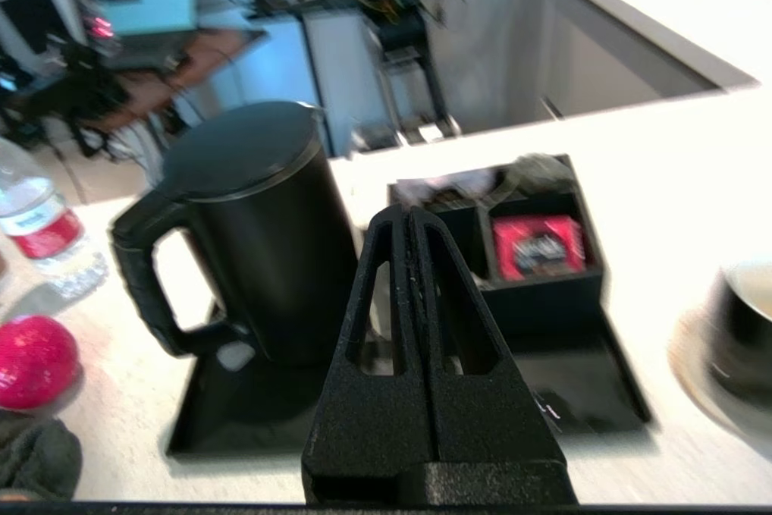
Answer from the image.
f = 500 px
the matte black kettle at (246, 191) width, estimated: 16 centimeters
the matte black kettle at (246, 191) observed depth: 31 centimeters
the red packet at (536, 239) to the red ball at (24, 358) dist: 44 centimeters
